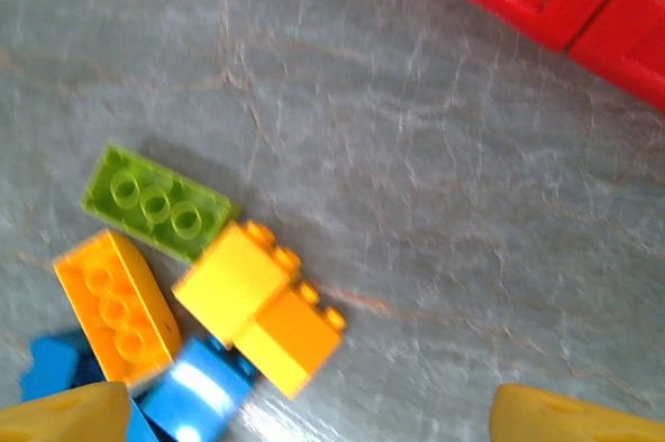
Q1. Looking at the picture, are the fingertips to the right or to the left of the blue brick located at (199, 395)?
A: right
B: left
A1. A

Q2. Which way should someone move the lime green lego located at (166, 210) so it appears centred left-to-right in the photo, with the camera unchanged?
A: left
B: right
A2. B

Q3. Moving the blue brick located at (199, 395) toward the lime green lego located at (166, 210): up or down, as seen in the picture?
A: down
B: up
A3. B

